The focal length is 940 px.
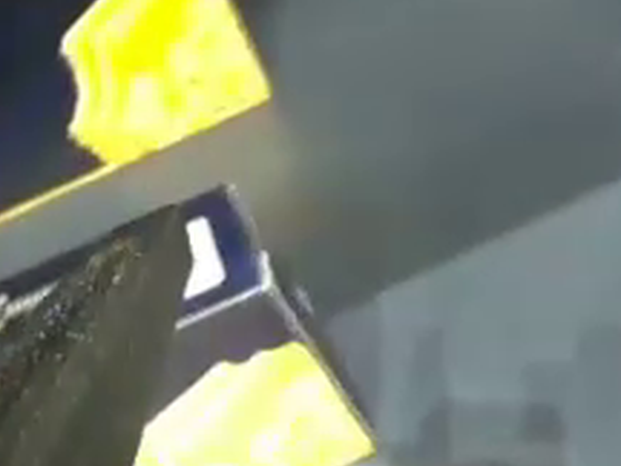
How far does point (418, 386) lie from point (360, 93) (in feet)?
0.431

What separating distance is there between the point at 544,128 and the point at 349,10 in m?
0.108

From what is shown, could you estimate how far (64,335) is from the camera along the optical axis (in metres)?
0.102

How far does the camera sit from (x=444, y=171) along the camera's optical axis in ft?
1.166

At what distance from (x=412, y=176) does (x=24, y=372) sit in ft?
0.886

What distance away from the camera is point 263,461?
0.905 ft

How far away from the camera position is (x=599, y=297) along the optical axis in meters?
0.309

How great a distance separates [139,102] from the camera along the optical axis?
0.379 m

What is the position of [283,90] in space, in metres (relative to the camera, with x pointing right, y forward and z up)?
(-0.009, 0.399, 0.057)

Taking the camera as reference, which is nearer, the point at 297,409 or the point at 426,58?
the point at 297,409

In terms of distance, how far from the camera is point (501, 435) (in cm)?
29.2

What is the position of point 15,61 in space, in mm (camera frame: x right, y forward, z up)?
(-96, 350, 57)

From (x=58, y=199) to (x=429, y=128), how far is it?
0.484 feet

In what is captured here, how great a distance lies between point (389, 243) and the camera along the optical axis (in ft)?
1.126

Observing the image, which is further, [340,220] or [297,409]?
[340,220]

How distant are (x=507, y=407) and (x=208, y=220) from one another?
12.1cm

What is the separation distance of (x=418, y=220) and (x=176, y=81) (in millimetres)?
106

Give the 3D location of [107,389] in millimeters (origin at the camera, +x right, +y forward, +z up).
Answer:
(-20, 103, -16)

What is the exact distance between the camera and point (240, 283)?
22.0 cm

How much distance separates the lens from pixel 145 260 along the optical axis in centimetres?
11.4
